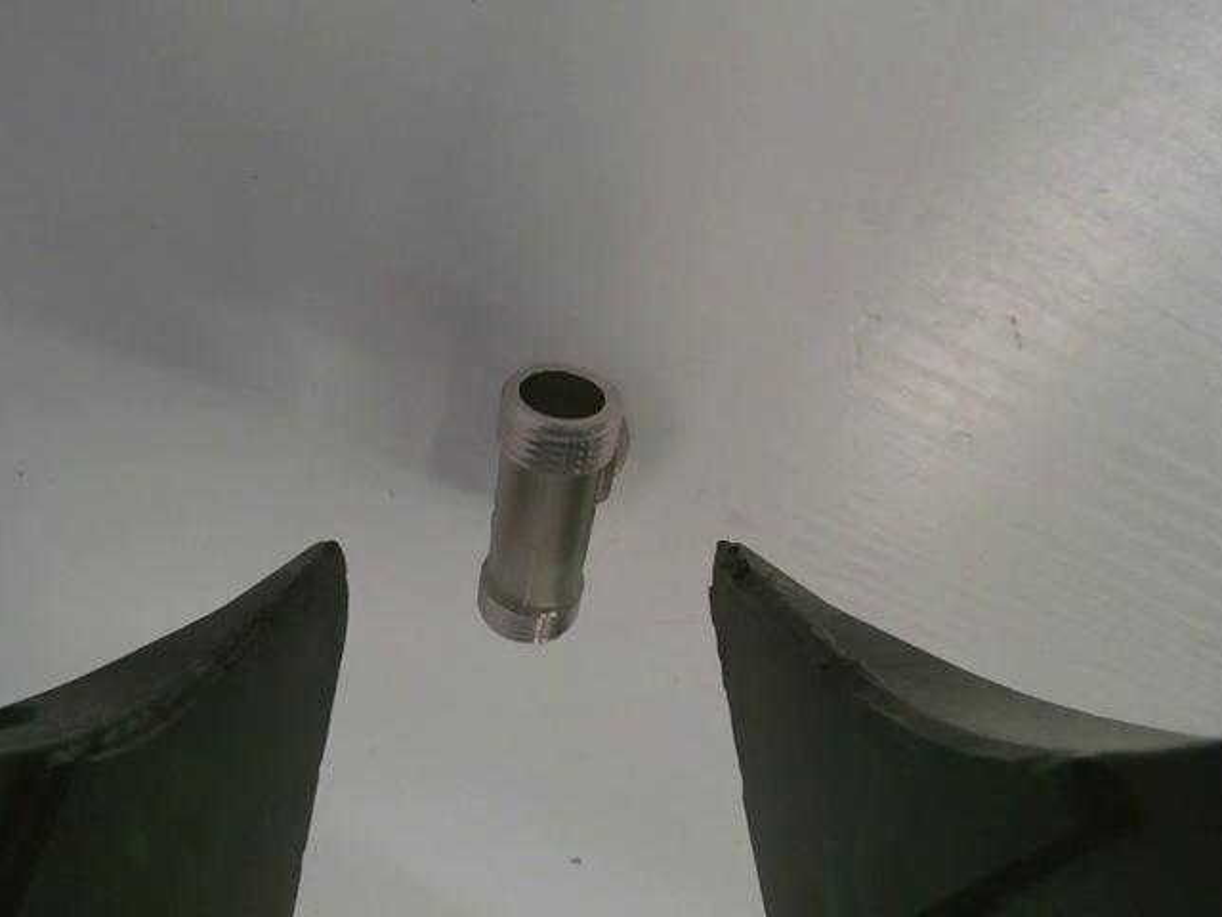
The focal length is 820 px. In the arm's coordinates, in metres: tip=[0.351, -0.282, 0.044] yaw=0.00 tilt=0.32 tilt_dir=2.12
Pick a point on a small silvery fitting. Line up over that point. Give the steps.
Small silvery fitting: pixel (550, 507)
Where the gripper would land: (528, 559)
Offset right in the picture ≈ 0.005 m
Offset up in the picture ≈ 0.015 m
Picture right, in the arm's axes = (cos(yaw), sin(yaw)) = (cos(0.00), sin(0.00)) = (1.000, 0.000)
Picture up, in the arm's axes = (-sin(yaw), cos(yaw)) = (0.000, 1.000)
Move = offset right × picture right + offset up × picture up = 0.005 × (1.000, 0.000) + 0.015 × (0.000, 1.000) = (0.005, 0.015) m
Target = tip + move = (0.351, -0.282) + (0.005, 0.015) = (0.356, -0.267) m
Length of the move = √(0.005² + 0.015²) = 0.016 m
Lined up already (within 0.02 m)? 0.016 < 0.02, so yes
